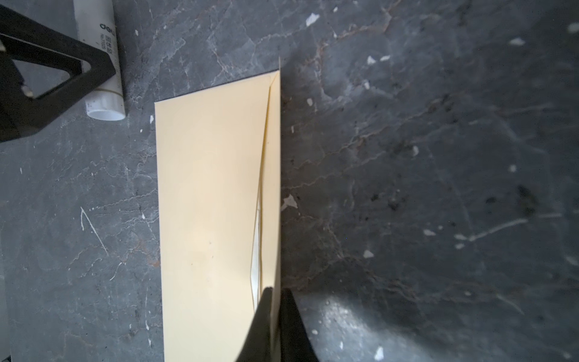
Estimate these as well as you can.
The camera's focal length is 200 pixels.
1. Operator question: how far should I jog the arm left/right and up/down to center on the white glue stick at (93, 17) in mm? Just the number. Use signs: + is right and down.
(-141, -124)
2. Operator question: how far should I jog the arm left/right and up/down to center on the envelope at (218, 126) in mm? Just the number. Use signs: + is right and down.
(-36, -58)
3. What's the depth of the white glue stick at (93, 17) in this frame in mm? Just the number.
159
